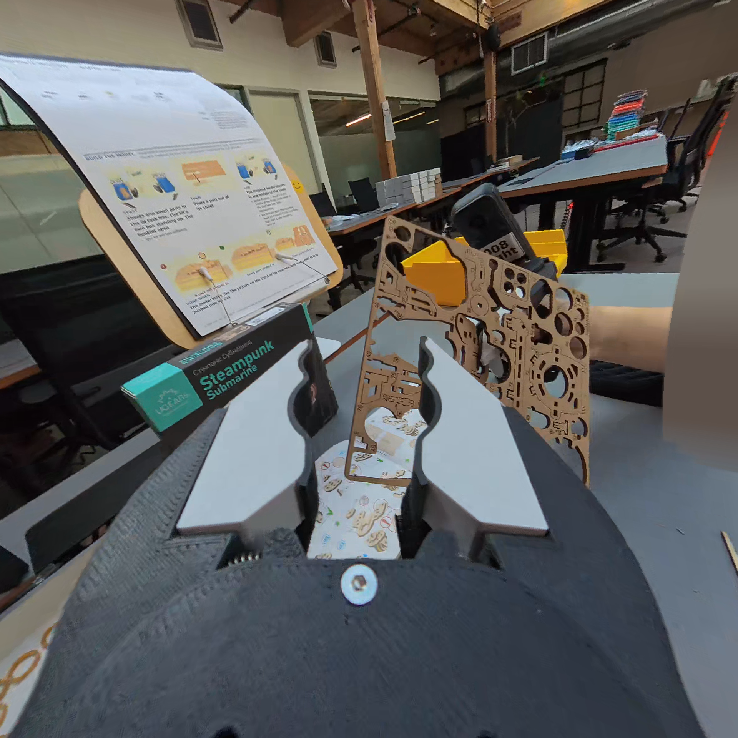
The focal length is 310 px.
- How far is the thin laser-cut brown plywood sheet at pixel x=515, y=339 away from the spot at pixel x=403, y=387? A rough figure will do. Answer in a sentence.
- The distance of the thin laser-cut brown plywood sheet at pixel x=515, y=339 from the spot at pixel x=403, y=387 is about 10 centimetres.
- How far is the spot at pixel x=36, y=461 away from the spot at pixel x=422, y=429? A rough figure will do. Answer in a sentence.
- The distance of the spot at pixel x=36, y=461 from the spot at pixel x=422, y=429 is about 231 centimetres.
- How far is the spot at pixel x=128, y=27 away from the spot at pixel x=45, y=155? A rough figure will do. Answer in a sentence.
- The distance of the spot at pixel x=128, y=27 from the spot at pixel x=45, y=155 is about 149 centimetres.
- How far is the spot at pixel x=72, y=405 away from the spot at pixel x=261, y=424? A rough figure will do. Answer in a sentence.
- The distance of the spot at pixel x=72, y=405 from the spot at pixel x=261, y=424 is about 139 centimetres.
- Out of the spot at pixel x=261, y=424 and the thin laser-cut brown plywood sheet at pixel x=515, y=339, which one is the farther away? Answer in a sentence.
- From the camera's viewpoint, the farther of the spot at pixel x=261, y=424 and the thin laser-cut brown plywood sheet at pixel x=515, y=339 is the thin laser-cut brown plywood sheet at pixel x=515, y=339.
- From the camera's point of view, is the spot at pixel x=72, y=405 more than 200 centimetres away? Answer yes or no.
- no
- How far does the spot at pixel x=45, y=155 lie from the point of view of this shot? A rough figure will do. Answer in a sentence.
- The estimated depth of the spot at pixel x=45, y=155 from the camera is 298 centimetres.
